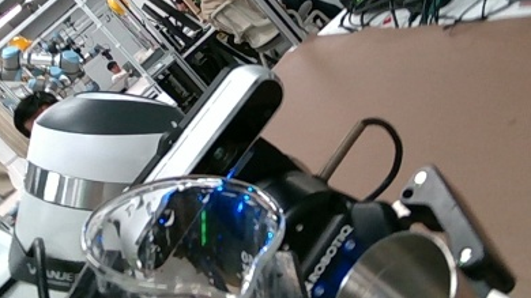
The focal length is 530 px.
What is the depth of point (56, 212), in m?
0.32
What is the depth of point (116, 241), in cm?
16.0
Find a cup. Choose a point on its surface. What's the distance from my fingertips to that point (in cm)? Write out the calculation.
Where the fingertips would meet: pixel (195, 274), depth ≈ 16.4 cm
Cup: pixel (180, 251), depth ≈ 17.0 cm
Ahead = object depth − fingertip depth = 17.0 − 16.4 = 0.6 cm
Right of the fingertips ≈ -0.5 cm
Down from the fingertips ≈ -0.5 cm
Distance = √(ahead² + right² + down²) = √(0.6² + (-0.5)² + (-0.5)²) = 0.9 cm
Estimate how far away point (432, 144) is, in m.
0.58
